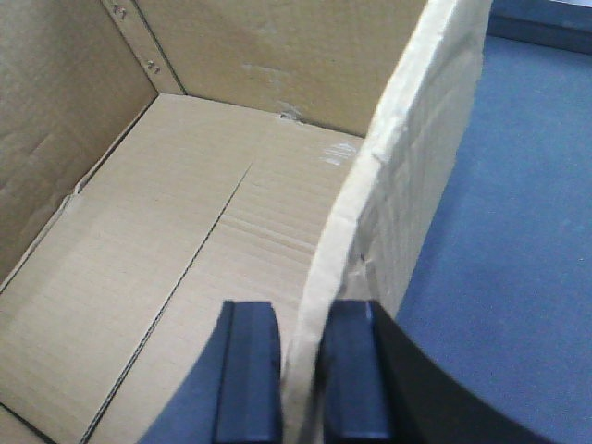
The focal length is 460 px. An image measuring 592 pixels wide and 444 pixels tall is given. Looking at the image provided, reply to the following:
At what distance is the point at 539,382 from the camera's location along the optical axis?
443mm

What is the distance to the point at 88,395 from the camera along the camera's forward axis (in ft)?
0.952

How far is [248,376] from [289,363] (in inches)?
0.72

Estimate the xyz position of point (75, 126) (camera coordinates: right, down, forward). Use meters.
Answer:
(-0.176, -0.066, 0.370)

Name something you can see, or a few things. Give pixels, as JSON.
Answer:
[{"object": "dark belt", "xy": [518, 232]}]

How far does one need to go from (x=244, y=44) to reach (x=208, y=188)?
0.365ft

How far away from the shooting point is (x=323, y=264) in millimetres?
101

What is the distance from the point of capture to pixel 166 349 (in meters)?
0.297

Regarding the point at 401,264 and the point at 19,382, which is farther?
the point at 19,382

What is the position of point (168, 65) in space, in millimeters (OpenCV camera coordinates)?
(-109, -123, 396)

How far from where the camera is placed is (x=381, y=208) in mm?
118

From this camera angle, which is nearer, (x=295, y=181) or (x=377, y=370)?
(x=377, y=370)

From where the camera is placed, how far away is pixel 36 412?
11.55 inches

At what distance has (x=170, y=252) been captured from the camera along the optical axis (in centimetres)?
33.7

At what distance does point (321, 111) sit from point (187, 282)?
0.163m

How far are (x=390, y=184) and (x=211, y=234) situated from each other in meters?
0.237

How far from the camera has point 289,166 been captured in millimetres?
357

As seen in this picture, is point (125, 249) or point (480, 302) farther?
point (480, 302)
